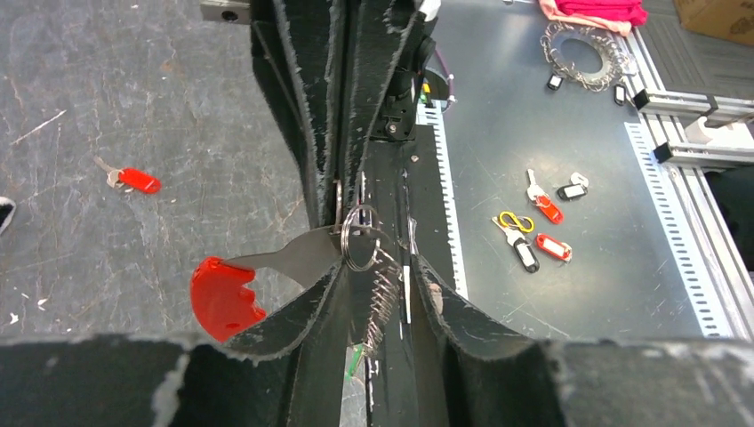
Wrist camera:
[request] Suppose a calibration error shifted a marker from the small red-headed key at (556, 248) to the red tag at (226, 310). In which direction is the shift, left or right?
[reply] left
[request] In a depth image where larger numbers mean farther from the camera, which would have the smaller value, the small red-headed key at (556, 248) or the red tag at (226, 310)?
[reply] the red tag
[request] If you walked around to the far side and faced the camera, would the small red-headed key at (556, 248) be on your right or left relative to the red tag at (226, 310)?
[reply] left
